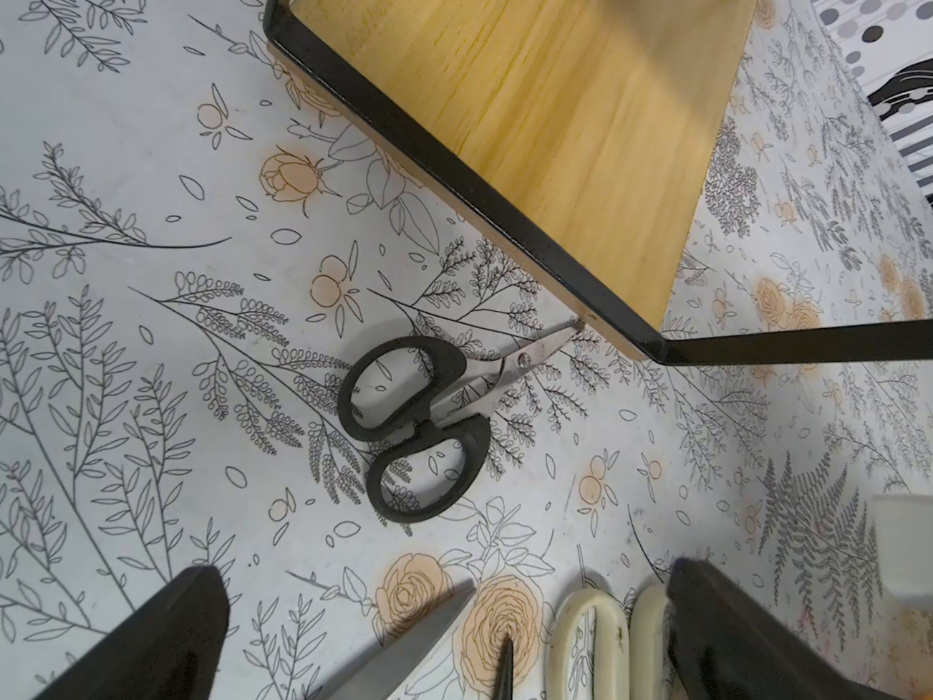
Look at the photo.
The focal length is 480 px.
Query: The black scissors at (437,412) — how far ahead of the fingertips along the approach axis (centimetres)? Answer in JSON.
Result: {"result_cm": 8.2}
